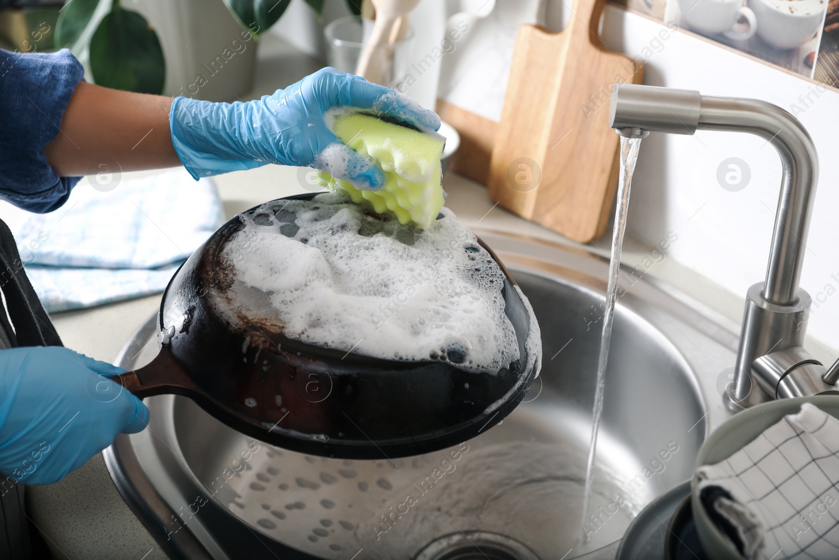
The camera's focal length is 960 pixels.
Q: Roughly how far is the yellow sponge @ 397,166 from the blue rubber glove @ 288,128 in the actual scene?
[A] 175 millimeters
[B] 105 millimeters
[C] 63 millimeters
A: B
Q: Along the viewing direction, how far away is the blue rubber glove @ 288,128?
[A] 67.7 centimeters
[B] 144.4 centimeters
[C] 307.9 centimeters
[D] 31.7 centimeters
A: A
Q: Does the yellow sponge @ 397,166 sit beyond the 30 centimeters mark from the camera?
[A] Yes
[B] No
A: A
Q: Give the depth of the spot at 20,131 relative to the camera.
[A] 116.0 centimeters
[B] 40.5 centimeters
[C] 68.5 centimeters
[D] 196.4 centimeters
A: C
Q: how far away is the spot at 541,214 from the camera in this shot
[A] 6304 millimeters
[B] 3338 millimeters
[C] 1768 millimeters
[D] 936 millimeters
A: D
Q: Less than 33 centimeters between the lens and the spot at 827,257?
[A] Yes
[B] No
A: B
